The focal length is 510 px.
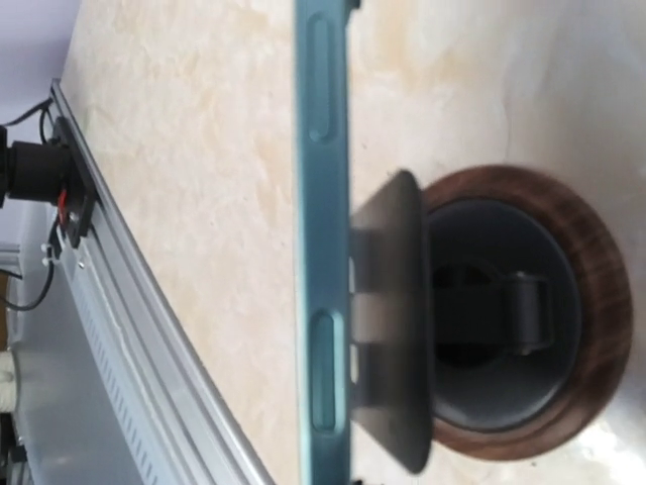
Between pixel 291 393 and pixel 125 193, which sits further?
pixel 125 193

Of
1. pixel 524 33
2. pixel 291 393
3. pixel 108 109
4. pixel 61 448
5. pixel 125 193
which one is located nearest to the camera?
pixel 524 33

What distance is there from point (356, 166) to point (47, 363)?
54.1 centimetres

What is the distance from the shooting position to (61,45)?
2.110 feet

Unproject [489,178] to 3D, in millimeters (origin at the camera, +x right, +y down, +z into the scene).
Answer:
(53, -20, 156)

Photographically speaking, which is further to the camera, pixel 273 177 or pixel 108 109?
pixel 108 109

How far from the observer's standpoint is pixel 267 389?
0.812 ft

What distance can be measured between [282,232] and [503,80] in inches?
4.91

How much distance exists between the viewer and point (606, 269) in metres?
0.126

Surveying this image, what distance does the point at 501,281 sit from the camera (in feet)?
0.426

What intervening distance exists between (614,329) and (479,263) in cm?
4.1

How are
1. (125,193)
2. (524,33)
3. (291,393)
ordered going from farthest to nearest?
1. (125,193)
2. (291,393)
3. (524,33)

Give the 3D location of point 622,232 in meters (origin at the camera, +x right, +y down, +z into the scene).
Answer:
(0.084, -0.003, 0.130)

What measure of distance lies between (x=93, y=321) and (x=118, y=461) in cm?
12.7

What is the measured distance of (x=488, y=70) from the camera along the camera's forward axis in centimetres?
16.3

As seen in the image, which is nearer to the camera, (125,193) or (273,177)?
(273,177)

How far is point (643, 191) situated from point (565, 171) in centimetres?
2.4

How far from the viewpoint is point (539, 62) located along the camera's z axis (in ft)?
0.487

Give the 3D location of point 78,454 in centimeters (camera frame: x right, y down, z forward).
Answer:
(-24.7, 21.7, 47.9)

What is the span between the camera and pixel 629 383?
12.5 cm

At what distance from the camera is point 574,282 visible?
5.07 inches

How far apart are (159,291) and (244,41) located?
17.7 cm

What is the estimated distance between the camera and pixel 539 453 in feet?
0.458
